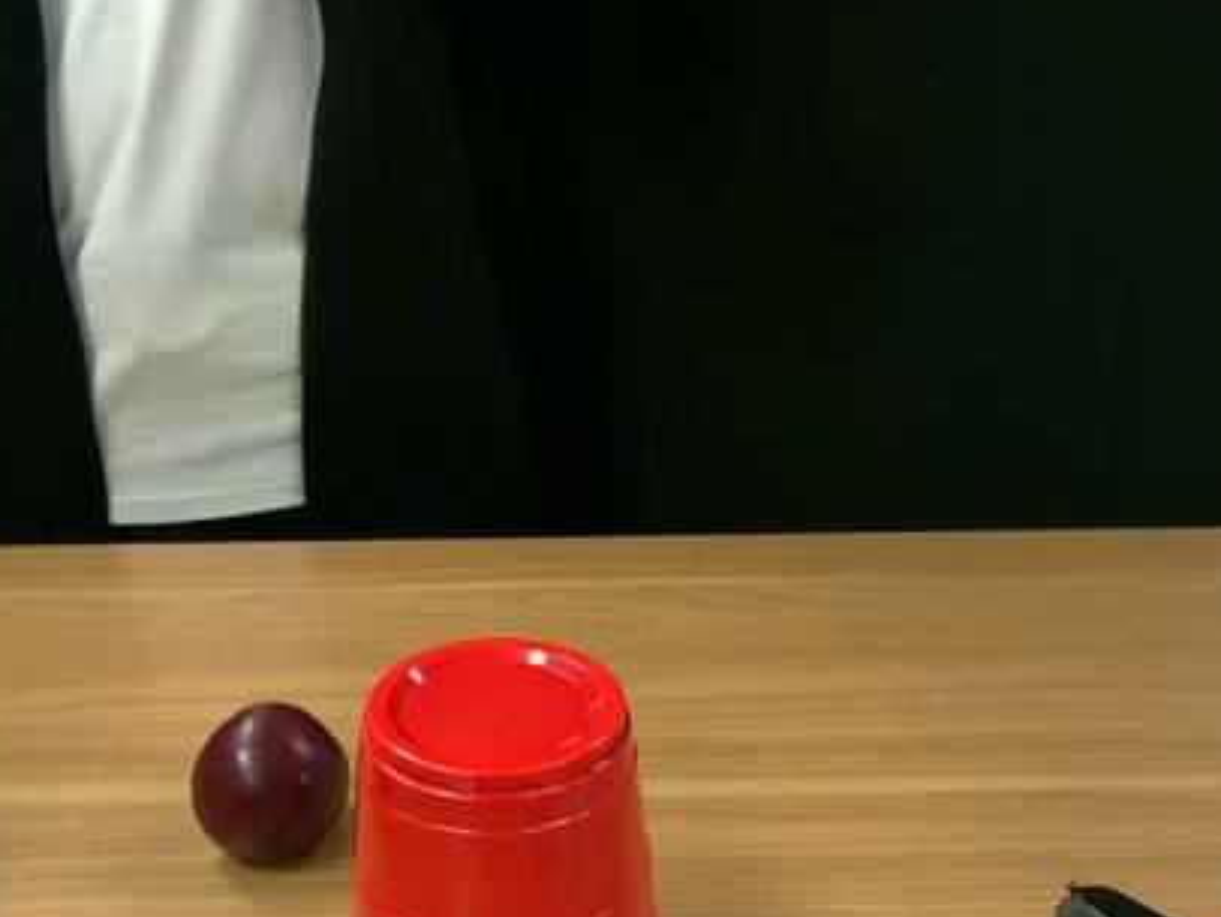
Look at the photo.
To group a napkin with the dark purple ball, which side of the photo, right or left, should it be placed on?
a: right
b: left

b

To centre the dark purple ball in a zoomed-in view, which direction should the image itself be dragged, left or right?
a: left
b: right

b

